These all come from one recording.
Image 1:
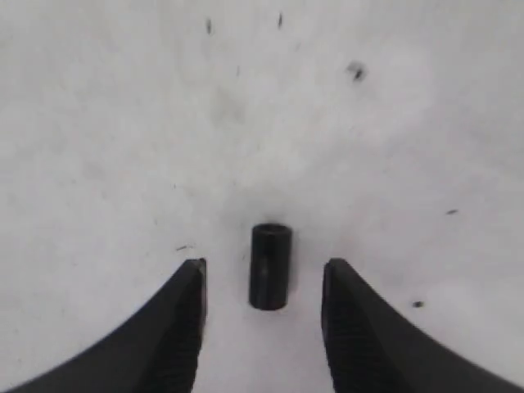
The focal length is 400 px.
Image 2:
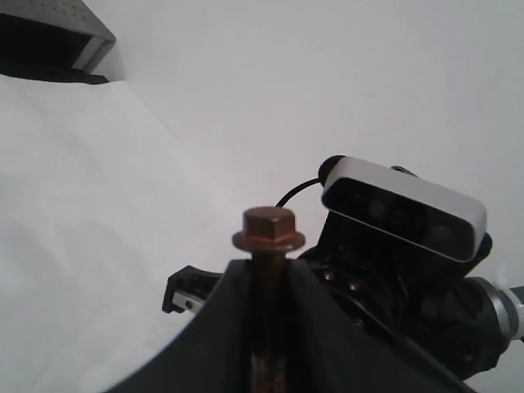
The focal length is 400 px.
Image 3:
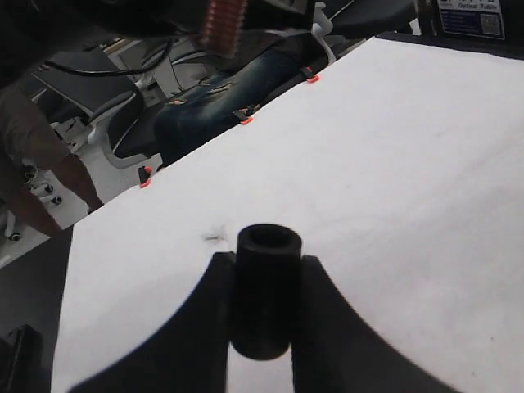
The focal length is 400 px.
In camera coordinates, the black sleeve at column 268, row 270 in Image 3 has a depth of 9.9 cm.
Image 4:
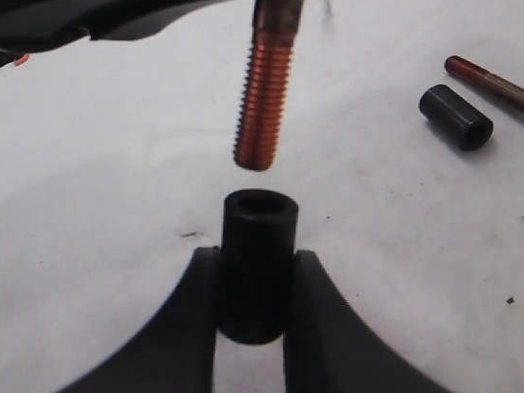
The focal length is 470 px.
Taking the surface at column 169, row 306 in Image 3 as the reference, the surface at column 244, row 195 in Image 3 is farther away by 9.7 cm.
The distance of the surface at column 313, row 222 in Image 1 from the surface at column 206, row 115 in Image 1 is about 7.9 cm.
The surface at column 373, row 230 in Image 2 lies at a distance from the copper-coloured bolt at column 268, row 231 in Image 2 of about 10.6 cm.
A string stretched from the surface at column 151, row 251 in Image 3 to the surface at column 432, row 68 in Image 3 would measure 42.7 cm.
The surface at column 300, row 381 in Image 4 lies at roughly 8.2 cm from the camera.
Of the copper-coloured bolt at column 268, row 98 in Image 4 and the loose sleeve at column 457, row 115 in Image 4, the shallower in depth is the copper-coloured bolt.
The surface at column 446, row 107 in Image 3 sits 44.4 cm from the camera.
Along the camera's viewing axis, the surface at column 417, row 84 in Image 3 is 51.0 cm out.
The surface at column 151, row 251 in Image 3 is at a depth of 49.2 cm.
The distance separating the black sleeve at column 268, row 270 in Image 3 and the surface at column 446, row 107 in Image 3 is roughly 41.0 cm.
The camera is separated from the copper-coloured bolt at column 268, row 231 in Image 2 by 9.8 cm.
